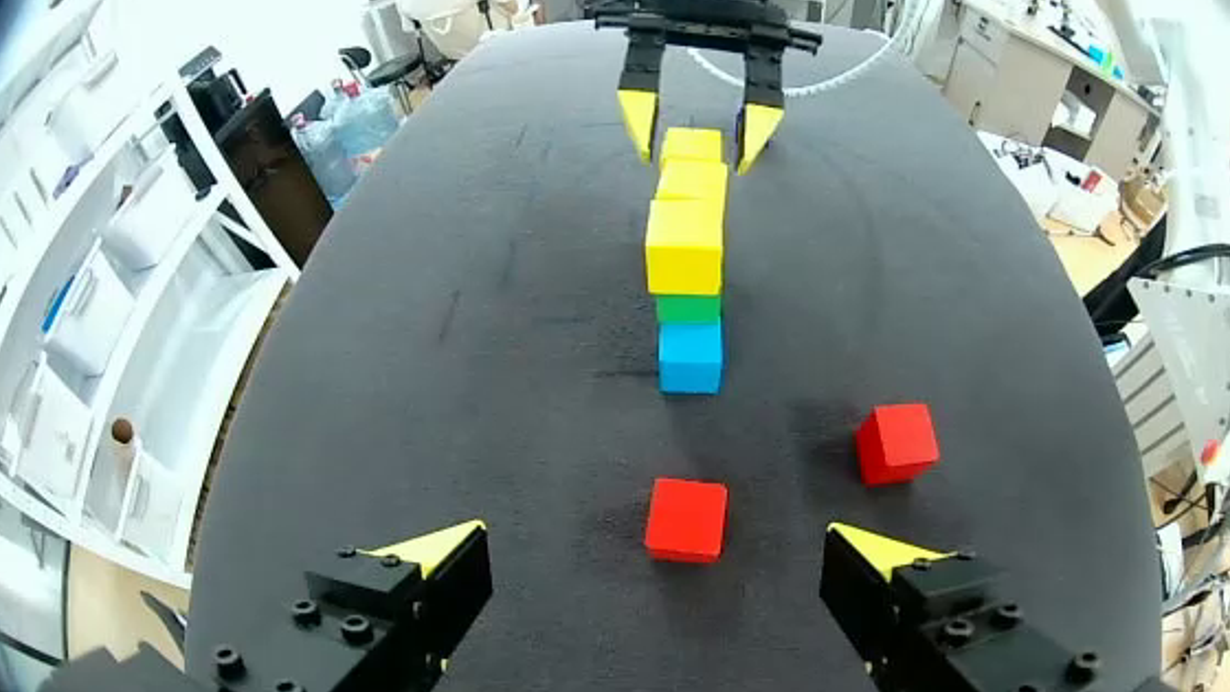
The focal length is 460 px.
the yellow cube @ (684, 229) physical width: 29 millimeters
the end blue cube @ (688, 346) width across: 29 millimeters
distance the end blue cube @ (688, 346) to the red cube @ (688, 510): 79 millimeters
more distant of the end blue cube @ (688, 346) / the yellow cube @ (684, 229): the end blue cube
the red cube @ (688, 510) grip opening: 31 millimeters
